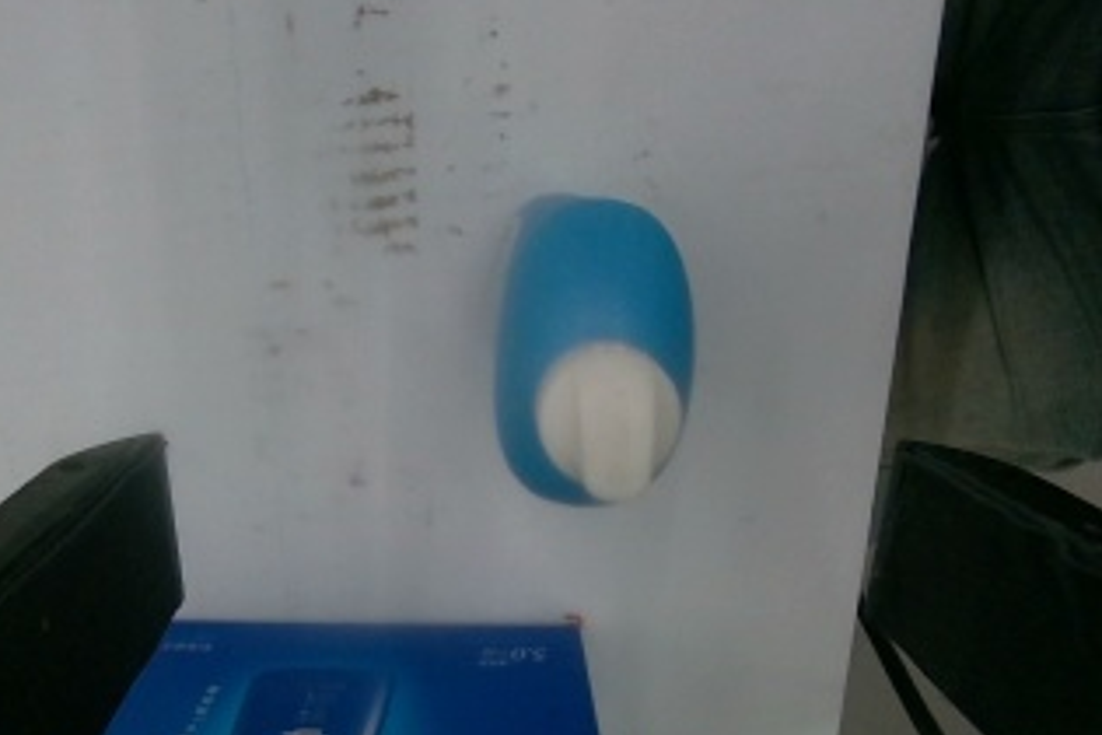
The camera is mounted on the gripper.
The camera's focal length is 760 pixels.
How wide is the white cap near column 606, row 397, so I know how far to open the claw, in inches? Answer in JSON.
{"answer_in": 1.3}
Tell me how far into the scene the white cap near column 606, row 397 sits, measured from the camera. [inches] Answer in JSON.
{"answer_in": 6.6}
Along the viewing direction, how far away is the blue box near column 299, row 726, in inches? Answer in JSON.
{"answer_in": 12.8}
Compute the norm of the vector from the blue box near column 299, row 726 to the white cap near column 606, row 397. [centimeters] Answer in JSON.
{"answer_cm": 23.1}
